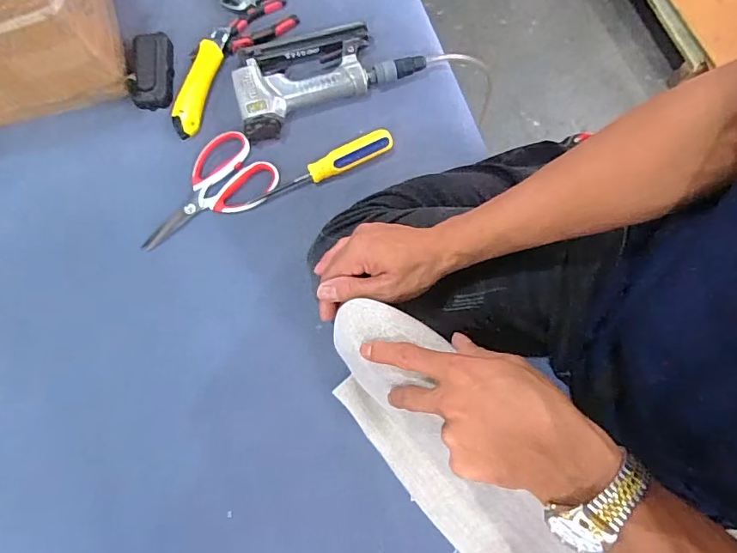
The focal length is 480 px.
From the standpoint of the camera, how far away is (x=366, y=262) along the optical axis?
0.41m

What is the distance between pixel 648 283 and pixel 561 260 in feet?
0.25

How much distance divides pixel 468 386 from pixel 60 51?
1.933 ft

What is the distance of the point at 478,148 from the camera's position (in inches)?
25.66

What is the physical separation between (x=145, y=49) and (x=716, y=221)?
27.21 inches

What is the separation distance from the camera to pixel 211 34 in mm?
671

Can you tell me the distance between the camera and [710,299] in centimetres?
29.8

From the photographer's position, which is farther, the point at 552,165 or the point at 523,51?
the point at 523,51

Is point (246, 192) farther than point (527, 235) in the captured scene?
Yes

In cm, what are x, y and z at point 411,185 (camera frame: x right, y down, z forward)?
(4.7, -10.2, 53.4)

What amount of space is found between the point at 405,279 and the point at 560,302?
0.16 m

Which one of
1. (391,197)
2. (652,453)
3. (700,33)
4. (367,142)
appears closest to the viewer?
(652,453)

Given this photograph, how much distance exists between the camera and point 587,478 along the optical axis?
0.915ft

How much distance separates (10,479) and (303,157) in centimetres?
52.2

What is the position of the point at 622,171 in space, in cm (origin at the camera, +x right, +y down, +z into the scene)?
(18.5, -7.7, 35.0)

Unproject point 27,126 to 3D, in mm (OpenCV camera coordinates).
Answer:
(-466, -205, 655)

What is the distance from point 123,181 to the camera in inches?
25.56

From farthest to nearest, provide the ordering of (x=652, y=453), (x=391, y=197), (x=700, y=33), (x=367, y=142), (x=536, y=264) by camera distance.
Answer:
(x=700, y=33) → (x=367, y=142) → (x=391, y=197) → (x=536, y=264) → (x=652, y=453)

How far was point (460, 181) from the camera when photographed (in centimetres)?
54.3

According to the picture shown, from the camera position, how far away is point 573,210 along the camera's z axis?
14.73 inches

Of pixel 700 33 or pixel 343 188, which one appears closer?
pixel 343 188

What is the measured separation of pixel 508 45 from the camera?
5.183ft

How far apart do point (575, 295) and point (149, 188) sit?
1.790 ft
